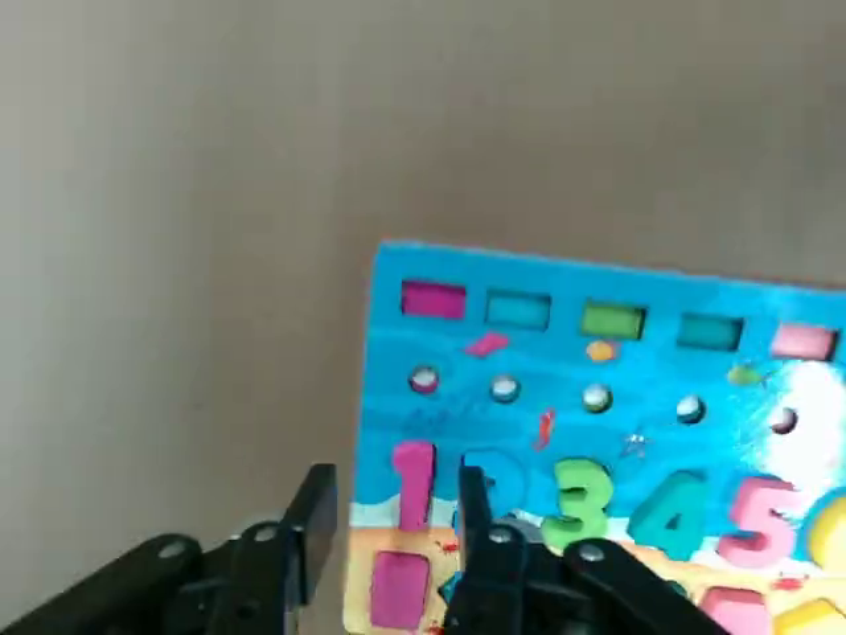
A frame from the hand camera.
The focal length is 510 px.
Does the extended centerline of the gripper come within 3 centimetres of the board located at 595,384?
no
How far does the hand have to reach forward to get level with the board located at 595,384?
3.4 centimetres
